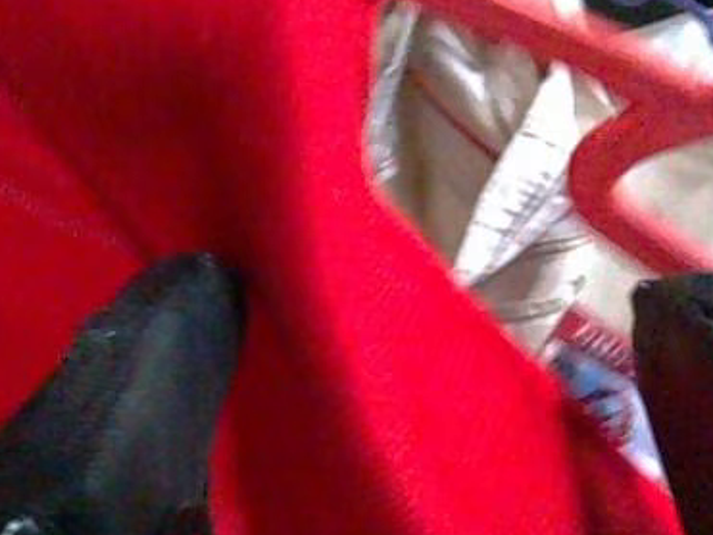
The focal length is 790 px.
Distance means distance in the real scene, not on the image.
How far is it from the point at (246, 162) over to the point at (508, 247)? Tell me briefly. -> Close to 0.385m.
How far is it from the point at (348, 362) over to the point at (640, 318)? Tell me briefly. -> Close to 0.036m.
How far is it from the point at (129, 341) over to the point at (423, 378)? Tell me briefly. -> Close to 0.036m.
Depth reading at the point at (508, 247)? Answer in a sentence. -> That's 0.458m.
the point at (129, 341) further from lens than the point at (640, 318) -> No.
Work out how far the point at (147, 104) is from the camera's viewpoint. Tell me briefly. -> Somewhere near 0.093m.
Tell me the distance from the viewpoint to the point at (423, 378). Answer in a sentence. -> It's 0.093m away.
